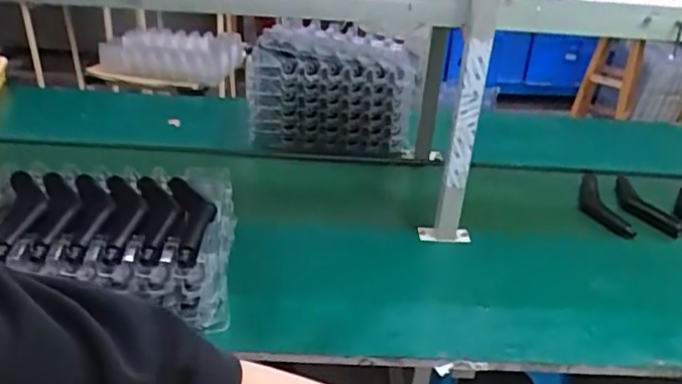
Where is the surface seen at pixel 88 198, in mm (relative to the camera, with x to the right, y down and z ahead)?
(-402, 10, 968)

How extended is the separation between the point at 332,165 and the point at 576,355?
24.82 inches

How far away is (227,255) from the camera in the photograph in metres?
0.987

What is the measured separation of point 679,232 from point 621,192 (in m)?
0.166

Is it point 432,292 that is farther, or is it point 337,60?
point 337,60

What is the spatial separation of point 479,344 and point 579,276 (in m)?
0.232

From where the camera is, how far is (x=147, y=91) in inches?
66.14

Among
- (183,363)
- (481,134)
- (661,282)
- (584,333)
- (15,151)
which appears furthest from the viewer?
(481,134)

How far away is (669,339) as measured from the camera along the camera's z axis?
100.8 cm

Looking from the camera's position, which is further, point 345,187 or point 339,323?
point 345,187

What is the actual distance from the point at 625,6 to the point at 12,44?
232.6 centimetres

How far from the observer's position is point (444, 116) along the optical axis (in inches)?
53.47

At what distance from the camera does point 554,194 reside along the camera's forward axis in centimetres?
139.0

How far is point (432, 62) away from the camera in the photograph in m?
1.350

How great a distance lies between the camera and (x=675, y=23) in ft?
3.331

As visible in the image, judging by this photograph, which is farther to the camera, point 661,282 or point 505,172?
point 505,172

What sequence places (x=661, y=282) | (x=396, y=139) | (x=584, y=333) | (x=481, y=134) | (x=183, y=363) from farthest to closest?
(x=481, y=134)
(x=396, y=139)
(x=661, y=282)
(x=584, y=333)
(x=183, y=363)

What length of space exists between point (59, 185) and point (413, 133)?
894 mm

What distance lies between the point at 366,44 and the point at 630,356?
989mm

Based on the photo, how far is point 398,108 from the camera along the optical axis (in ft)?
4.890

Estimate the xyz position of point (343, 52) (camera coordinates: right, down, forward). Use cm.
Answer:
(0.5, -32.6, 143.0)

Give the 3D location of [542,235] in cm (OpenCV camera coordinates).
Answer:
(40.2, 8.6, 122.0)

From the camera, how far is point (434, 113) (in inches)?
55.84
